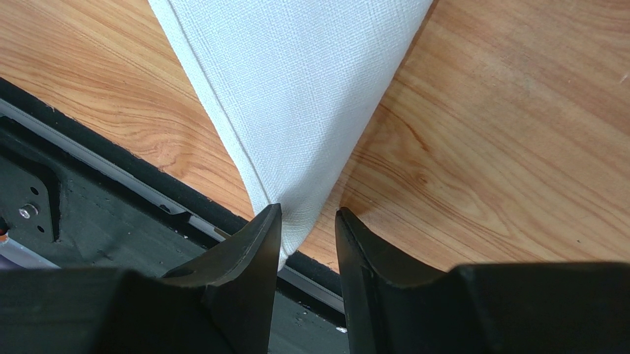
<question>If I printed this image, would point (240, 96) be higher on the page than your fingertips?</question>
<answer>yes</answer>
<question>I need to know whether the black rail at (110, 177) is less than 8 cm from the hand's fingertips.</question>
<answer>no</answer>
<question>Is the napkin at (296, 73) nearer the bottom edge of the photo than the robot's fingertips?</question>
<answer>no</answer>
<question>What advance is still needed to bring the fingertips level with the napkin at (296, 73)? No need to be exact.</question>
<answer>1 in</answer>
